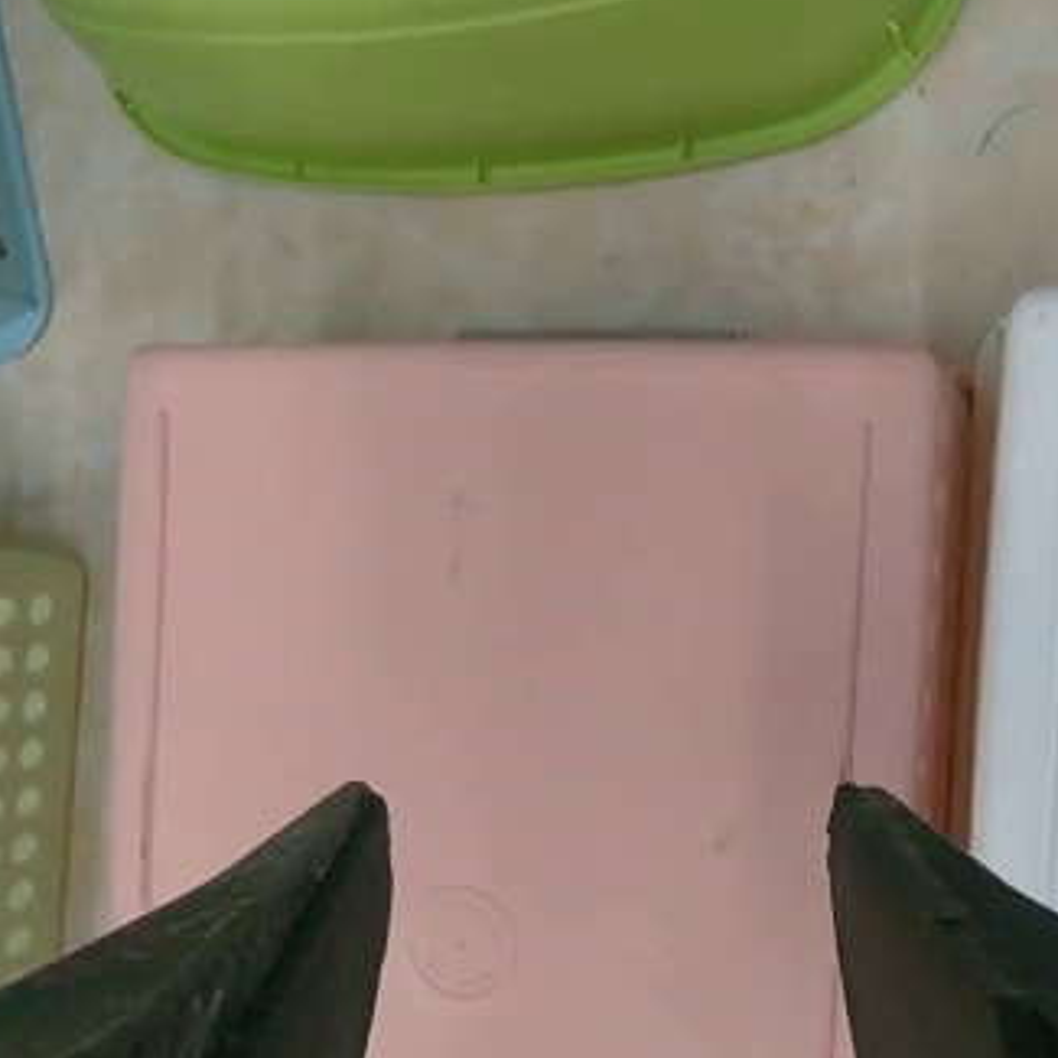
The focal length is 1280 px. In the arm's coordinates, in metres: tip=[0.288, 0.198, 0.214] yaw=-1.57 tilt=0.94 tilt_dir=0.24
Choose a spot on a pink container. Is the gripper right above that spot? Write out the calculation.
Pink container: at (600, 600)
Spot straight below the gripper: (797, 750)
Error right in the picture ≈ -0.041 m
Error up in the picture ≈ 0.031 m
Picture right, in the arm's axes = (cos(yaw), sin(yaw)) = (cos(-1.57), sin(-1.57)) = (0.001, -1.000)
Picture up, in the arm's axes = (-sin(yaw), cos(yaw)) = (1.000, 0.001)
Move = error right × picture right + error up × picture up = -0.041 × (0.001, -1.000) + 0.031 × (1.000, 0.001) = (0.031, 0.041) m
Target = tip + move = (0.288, 0.198) + (0.031, 0.041) = (0.319, 0.239) m
Length of the move = √(0.031² + 0.041²) = 0.051 m
Lined up (within 0.02 m)? 0.051 ≥ 0.02, so no
